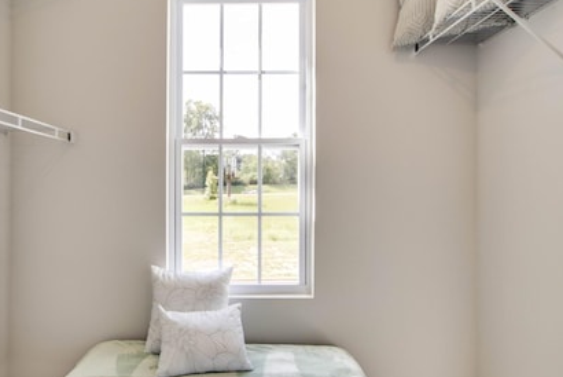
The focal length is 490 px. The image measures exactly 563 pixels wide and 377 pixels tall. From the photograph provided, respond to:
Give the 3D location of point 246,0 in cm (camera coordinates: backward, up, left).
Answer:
(-269, 104, 20)

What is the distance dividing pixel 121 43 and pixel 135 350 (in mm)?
1578

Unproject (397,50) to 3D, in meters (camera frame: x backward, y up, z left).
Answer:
(-2.61, 0.72, -0.59)

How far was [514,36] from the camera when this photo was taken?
2312mm

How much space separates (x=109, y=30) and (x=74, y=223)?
3.41 ft

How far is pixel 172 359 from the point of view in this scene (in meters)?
2.10

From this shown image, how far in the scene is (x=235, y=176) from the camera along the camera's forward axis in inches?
106

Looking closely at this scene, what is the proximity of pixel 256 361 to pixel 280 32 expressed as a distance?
5.66 ft

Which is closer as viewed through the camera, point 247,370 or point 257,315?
point 247,370

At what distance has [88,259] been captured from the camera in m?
2.50

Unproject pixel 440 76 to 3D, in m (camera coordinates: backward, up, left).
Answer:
(-2.63, 0.58, -0.81)

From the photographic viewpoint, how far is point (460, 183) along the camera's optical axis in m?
2.65

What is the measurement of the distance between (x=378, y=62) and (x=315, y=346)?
1.50 metres

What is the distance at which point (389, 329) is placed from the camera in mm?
2622

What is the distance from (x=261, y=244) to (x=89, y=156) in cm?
104

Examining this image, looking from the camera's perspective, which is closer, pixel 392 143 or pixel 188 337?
pixel 188 337

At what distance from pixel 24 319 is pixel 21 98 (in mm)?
1178

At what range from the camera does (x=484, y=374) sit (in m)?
2.60

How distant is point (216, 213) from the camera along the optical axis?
8.80 ft

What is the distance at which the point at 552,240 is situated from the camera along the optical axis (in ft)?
6.79

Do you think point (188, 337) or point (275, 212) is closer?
point (188, 337)
